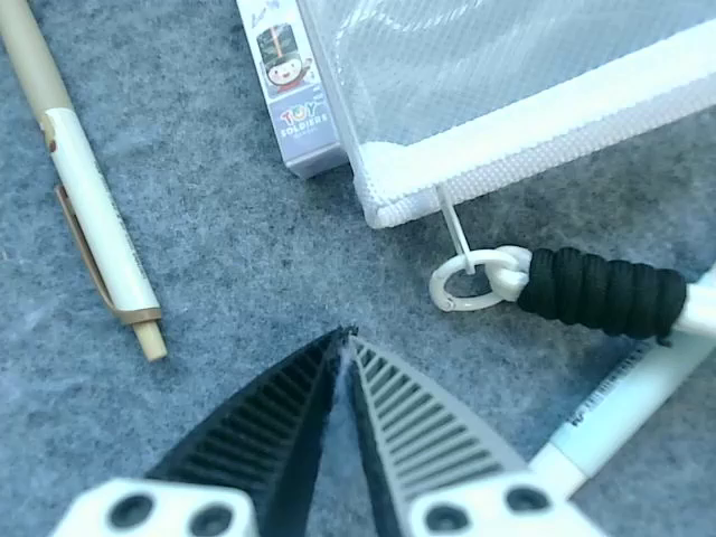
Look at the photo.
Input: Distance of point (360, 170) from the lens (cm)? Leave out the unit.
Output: 12
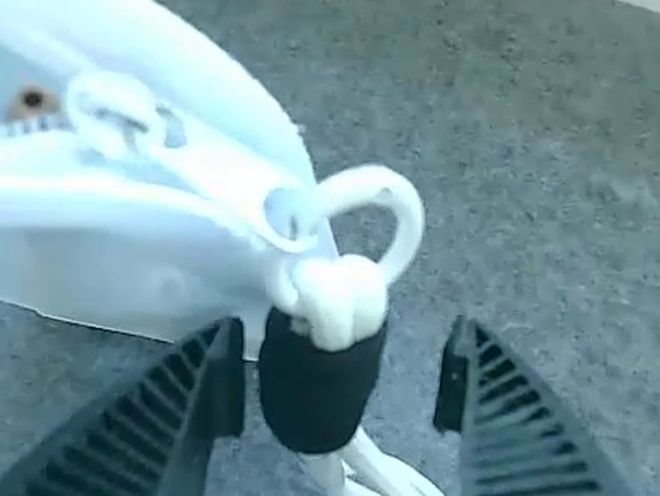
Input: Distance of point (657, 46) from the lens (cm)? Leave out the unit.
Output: 37
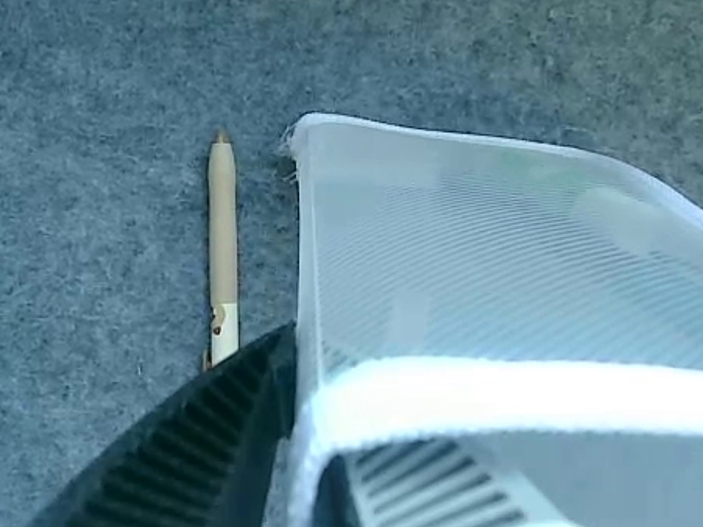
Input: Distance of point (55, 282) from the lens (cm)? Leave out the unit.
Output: 28
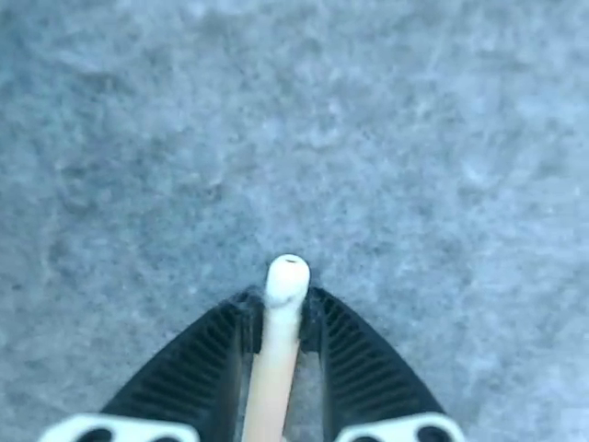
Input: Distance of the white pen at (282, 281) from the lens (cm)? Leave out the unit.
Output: 11
